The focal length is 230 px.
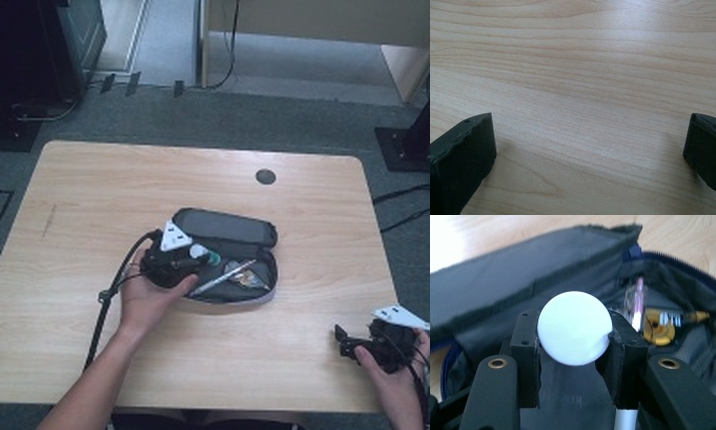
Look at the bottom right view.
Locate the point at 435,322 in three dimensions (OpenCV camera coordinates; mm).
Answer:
(-81, 0, 126)

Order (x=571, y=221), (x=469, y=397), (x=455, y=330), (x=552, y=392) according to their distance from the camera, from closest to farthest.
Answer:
(x=469, y=397), (x=455, y=330), (x=552, y=392), (x=571, y=221)

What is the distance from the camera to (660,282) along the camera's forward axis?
221 millimetres

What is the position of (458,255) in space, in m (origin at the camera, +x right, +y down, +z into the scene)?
(-0.121, -0.070, 0.227)

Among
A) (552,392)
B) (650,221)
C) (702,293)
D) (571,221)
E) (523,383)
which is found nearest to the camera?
(523,383)

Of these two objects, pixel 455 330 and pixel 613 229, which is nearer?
pixel 455 330

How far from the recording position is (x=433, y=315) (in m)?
0.137

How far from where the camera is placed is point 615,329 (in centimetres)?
9.3

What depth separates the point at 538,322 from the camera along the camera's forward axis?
0.091 metres

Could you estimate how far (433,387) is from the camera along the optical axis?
147mm

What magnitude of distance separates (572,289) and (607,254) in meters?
0.040

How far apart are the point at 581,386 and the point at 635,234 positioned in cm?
13.2

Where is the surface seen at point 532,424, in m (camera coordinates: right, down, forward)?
(-0.025, 0.062, 0.137)

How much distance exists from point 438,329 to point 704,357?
7.42 inches

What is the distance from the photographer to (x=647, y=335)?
0.179m

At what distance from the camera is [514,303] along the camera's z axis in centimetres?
14.8

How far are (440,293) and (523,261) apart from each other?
6.8cm

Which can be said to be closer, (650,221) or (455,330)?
(455,330)

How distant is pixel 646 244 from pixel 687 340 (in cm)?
14.2

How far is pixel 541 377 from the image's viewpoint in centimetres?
15.7

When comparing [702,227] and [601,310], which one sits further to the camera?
[702,227]

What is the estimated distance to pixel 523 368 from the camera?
78 mm
